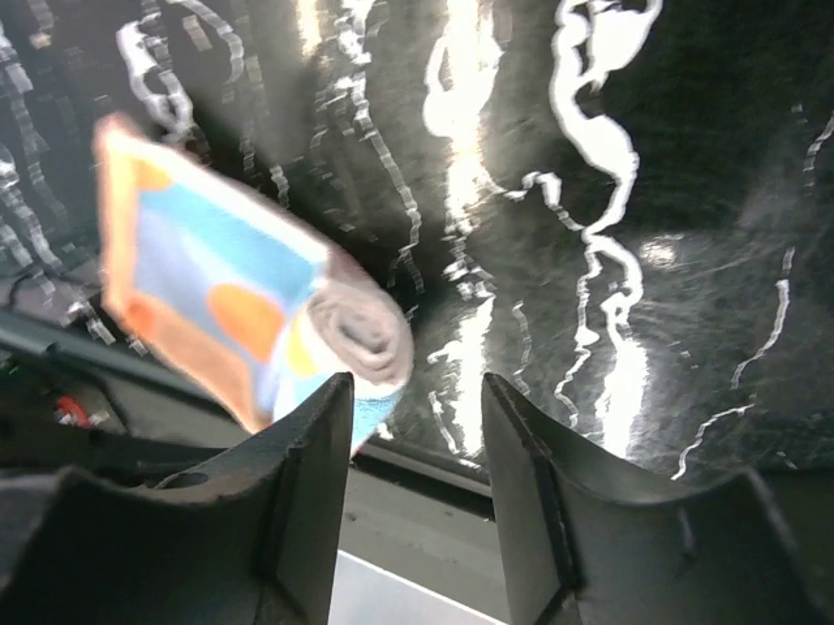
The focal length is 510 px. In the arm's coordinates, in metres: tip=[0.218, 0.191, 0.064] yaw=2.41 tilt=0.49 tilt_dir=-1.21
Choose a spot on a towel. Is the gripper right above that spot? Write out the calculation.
Towel: pixel (241, 298)
Spot straight below the gripper: (485, 283)
Error right in the picture ~ -0.107 m
Error up in the picture ~ -0.025 m
Picture right, in the arm's axes = (cos(yaw), sin(yaw)) = (cos(2.41), sin(2.41)) = (-0.744, 0.668)
Picture up, in the arm's axes = (-sin(yaw), cos(yaw)) = (-0.668, -0.744)
Move = error right * picture right + error up * picture up = -0.107 * (-0.744, 0.668) + (-0.025) * (-0.668, -0.744) = (0.096, -0.053) m
Goal = tip + move = (0.218, 0.191) + (0.096, -0.053) = (0.314, 0.138) m
Length of the move = sqrt(0.096**2 + (-0.053)**2) = 0.110 m
Lined up (within 0.02 m)? 0.110 >= 0.02, so no
